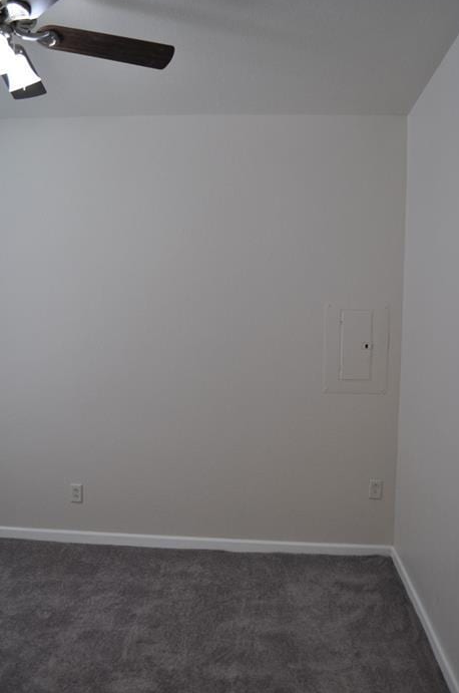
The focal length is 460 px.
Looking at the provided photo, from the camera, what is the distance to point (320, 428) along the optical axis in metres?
2.67

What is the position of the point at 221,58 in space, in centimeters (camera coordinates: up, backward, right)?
(125, -200, -3)

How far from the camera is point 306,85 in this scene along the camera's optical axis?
7.30ft

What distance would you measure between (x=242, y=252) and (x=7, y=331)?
149 centimetres

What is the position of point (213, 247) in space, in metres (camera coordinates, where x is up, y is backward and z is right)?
(0.57, -2.66, -0.09)

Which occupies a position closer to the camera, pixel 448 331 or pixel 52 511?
pixel 448 331

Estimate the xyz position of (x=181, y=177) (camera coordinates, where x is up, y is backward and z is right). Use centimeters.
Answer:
(97, -266, -27)

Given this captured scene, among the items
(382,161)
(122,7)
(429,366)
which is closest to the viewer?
(122,7)

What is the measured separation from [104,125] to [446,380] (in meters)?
2.29

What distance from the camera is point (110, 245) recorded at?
272 cm

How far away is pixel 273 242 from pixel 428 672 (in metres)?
2.11

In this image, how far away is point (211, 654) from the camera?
1909mm

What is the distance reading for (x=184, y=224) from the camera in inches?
105

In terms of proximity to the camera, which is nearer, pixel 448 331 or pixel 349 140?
pixel 448 331

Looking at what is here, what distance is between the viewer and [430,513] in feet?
6.68

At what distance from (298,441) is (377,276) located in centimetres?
105

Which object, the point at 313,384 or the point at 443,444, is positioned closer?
the point at 443,444

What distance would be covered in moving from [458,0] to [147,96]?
1.47m

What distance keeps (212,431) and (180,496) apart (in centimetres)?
44

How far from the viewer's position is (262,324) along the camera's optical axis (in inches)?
105

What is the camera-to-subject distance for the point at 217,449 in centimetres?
273

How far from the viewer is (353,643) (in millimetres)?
1972

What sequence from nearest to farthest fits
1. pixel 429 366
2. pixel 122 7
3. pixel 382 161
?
pixel 122 7 → pixel 429 366 → pixel 382 161
